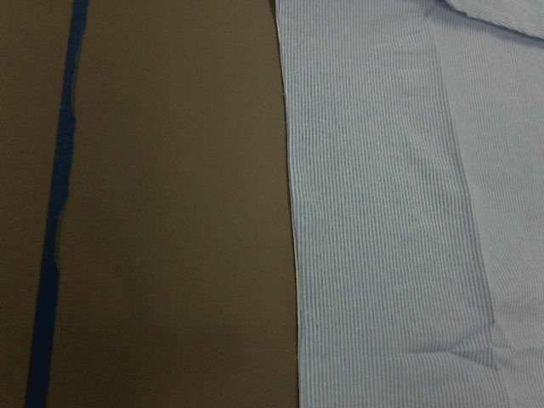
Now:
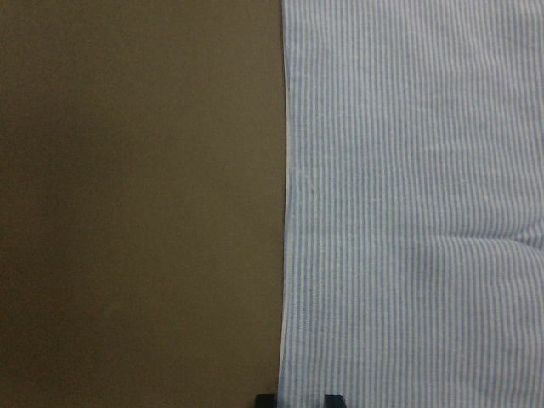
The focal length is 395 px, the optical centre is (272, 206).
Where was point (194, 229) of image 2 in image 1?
[234, 358]
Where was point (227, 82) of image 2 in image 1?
[253, 244]
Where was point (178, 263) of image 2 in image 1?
[224, 387]
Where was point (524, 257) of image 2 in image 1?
[457, 366]
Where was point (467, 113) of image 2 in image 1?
[416, 262]
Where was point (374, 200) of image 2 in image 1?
[358, 329]
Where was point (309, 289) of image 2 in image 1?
[317, 399]
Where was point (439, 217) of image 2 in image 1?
[402, 340]
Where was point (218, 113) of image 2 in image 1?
[247, 268]
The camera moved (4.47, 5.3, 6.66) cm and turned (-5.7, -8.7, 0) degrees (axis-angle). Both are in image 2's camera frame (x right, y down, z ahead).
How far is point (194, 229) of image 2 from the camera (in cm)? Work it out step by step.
Same point in image 1: (234, 358)
Lens distortion: small
Without the rotation = (234, 358) rotated by (5.7, 8.7, 0) degrees = (294, 314)
Parallax in x = 294 − 194 = 100 px
Pixels from centre = 294 − 272 = 22 px
Depth = (focal length × move right − pixels from centre × move ahead) ÷ parallax = (395 × 4.47 − 22 × 6.66) ÷ 100 = (1765.65 − 146.52) ÷ 100 = 1619.13 ÷ 100 = 16.2 cm
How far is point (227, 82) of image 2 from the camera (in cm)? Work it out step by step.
Same point in image 1: (253, 244)
Lens distortion: small
Without the rotation = (253, 244) rotated by (5.7, 8.7, 0) degrees = (313, 205)
Parallax in y = 205 − 82 = 123 px
Pixels from centre = 205 − 206 = -1 px
Depth = (focal length × move down − pixels from centre × move ahead) ÷ parallax = (395 × 5.3 − (-1) × 6.66) ÷ 123 = (2093.5 − (-6.66)) ÷ 123 = 2100.16 ÷ 123 = 17.1 cm
